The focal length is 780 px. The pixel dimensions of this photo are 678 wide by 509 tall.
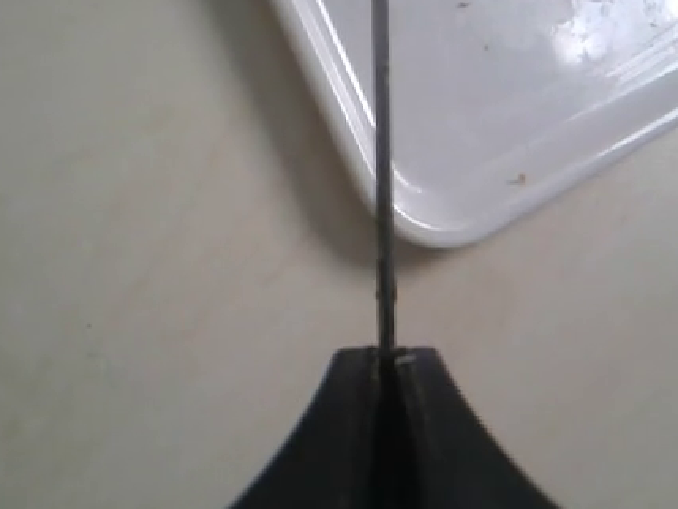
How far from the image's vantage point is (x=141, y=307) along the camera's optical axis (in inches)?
7.86

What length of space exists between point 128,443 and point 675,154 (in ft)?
0.702

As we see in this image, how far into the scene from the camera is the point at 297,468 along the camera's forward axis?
8.4 centimetres

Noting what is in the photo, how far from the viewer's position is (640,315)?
27.0 cm

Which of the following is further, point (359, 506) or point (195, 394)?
point (195, 394)

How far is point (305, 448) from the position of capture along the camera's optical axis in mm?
88

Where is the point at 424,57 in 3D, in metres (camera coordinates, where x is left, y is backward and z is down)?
(-0.026, -0.237, -0.061)

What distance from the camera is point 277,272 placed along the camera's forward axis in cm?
21.5

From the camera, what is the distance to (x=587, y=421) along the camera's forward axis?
0.256m

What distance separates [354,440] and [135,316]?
0.122 metres

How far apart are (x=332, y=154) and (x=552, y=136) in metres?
0.080

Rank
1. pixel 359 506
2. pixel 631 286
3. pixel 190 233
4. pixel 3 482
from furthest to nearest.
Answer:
pixel 631 286 > pixel 190 233 > pixel 3 482 > pixel 359 506

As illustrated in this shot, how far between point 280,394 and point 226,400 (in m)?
0.015

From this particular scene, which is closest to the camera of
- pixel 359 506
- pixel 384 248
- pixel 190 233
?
pixel 359 506

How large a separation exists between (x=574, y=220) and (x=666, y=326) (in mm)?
54

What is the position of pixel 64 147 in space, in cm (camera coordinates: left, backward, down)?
(6.8, -19.5, -2.6)

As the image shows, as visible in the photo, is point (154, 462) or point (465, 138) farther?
point (465, 138)

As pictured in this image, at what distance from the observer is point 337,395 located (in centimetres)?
10.0

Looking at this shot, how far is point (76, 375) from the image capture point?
19.3cm

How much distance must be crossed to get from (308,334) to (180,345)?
3.5cm

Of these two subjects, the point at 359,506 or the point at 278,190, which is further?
the point at 278,190

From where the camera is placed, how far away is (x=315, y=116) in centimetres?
22.3

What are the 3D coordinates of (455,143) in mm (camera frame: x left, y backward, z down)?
(-37, -239, -35)
